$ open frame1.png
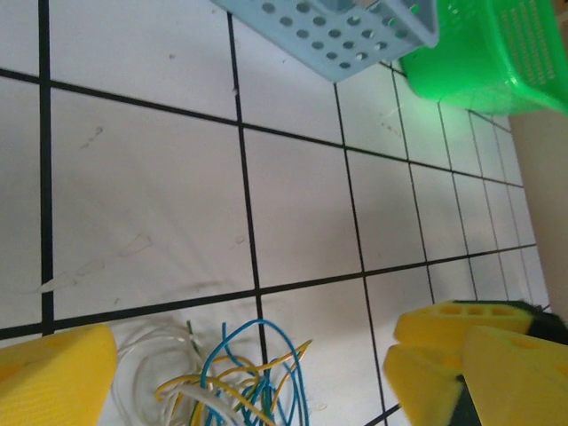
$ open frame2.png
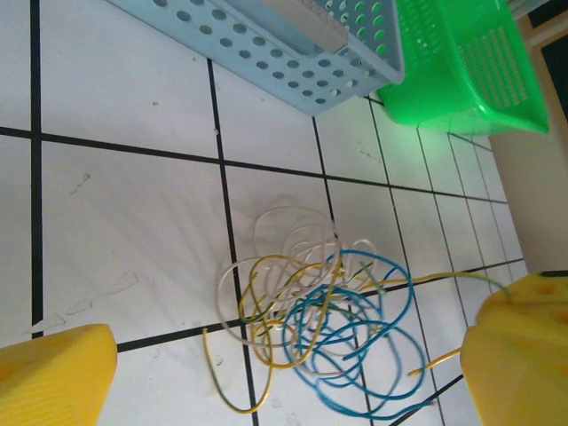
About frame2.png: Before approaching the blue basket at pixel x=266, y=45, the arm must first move 1 cm to the left and 7 cm up.
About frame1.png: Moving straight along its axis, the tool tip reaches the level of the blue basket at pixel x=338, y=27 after 18 cm.
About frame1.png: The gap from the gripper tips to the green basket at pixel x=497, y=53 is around 30 cm.
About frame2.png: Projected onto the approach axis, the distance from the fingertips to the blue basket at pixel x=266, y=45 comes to 18 cm.
